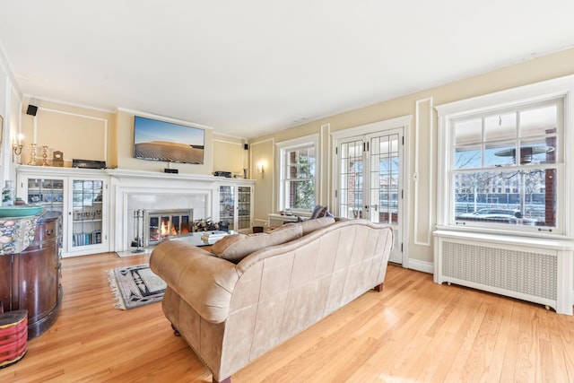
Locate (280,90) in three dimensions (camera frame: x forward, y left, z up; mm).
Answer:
(3650, 98, 1482)

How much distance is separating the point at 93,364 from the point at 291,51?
10.0 feet

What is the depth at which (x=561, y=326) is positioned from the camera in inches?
82.0

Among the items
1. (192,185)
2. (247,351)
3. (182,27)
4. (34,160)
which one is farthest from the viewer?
(192,185)

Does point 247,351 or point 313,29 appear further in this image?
point 313,29

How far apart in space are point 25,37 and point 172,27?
149 cm

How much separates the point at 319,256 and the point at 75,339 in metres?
1.89

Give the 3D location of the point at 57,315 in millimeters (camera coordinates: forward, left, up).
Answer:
(2170, 1993, -1076)

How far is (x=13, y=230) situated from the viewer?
1677 mm

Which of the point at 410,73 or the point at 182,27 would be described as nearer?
the point at 182,27

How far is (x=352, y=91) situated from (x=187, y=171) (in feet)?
12.0

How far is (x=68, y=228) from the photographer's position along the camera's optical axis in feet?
13.3

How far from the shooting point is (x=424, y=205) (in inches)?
137

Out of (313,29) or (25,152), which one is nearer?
(313,29)

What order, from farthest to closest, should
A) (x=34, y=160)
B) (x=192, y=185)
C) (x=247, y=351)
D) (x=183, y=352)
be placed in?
1. (x=192, y=185)
2. (x=34, y=160)
3. (x=183, y=352)
4. (x=247, y=351)

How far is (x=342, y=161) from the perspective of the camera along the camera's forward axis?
179 inches

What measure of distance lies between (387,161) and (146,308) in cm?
367

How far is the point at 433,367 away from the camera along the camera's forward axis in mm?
1580

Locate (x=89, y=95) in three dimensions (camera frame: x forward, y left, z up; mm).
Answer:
(3885, 3079, 1494)

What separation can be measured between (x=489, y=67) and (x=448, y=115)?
0.62 metres

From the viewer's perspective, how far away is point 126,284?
2.86 meters

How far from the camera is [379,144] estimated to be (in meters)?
4.02

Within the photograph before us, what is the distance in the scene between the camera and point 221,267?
50.7 inches
